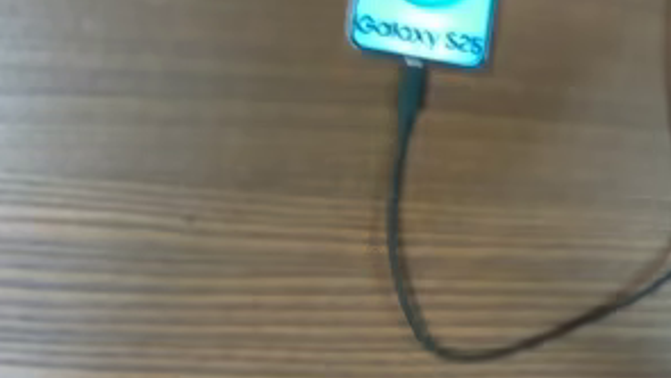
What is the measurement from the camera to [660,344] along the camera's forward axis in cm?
39.7

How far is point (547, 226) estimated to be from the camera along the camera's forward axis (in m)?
0.389

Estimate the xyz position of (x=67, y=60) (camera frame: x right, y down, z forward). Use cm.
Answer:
(-12.3, -6.0, 37.5)

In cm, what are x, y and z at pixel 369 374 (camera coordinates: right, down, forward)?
(1.9, 9.8, 39.2)

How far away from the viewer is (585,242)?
39.0 cm

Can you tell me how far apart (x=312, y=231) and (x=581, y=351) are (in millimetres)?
163

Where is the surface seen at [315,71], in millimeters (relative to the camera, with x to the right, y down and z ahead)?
(-9, -58, 379)

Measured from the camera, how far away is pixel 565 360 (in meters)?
0.395

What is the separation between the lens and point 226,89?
0.378 m

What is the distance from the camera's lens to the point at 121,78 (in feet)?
1.235

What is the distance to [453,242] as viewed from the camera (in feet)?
1.272

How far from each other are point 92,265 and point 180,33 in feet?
0.394

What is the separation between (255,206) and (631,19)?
0.222 metres

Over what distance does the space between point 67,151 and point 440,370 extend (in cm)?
21.5

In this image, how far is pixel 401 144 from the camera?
1.254 feet

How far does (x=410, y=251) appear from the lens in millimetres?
388

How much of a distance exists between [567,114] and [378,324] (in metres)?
0.151

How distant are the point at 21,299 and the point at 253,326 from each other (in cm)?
10.8
